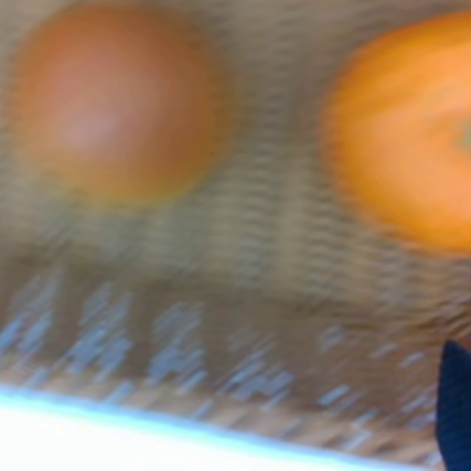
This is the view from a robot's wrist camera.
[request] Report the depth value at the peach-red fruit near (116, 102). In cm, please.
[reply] 19.9cm
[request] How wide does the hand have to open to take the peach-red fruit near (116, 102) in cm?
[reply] 7.0cm
